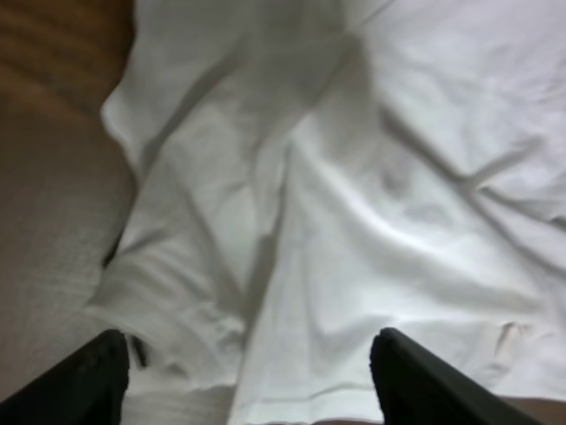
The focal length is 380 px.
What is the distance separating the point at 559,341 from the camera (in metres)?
0.275

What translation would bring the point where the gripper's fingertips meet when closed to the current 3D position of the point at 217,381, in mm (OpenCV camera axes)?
(-26, 56, 105)

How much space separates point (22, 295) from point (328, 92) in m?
0.169

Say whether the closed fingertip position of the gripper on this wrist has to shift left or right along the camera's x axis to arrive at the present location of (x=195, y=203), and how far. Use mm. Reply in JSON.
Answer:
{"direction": "left", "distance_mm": 33}

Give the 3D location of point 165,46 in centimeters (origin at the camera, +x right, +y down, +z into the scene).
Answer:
(-4.9, -6.9, 15.6)

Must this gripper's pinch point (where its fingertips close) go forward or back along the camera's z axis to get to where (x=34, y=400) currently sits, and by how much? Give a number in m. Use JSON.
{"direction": "back", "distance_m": 0.038}

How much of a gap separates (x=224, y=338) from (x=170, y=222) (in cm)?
6.7

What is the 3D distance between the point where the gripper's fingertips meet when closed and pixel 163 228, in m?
0.097

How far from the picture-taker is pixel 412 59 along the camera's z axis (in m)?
0.190

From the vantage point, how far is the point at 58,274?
167mm

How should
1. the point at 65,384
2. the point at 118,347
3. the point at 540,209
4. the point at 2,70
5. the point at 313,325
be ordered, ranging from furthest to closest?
the point at 540,209, the point at 313,325, the point at 2,70, the point at 118,347, the point at 65,384

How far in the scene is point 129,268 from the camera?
0.571 feet

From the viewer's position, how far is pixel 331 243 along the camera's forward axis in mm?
203

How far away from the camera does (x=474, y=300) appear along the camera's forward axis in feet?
0.795

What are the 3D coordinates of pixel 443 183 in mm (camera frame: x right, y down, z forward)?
(86, -16, 214)

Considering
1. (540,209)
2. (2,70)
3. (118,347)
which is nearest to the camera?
(118,347)

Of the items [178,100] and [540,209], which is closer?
[178,100]

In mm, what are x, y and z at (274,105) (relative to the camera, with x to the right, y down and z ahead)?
(-4, -49, 176)

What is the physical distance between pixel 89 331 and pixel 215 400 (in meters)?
0.079

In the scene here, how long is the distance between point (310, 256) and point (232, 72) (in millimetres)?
98

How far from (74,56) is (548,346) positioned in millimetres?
331

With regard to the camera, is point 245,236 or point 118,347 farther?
point 245,236

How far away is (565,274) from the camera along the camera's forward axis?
259 millimetres

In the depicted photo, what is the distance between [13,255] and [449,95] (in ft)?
0.729

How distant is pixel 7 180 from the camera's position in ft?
0.495

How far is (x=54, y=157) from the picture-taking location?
154 mm

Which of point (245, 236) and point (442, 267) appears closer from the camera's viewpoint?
point (245, 236)
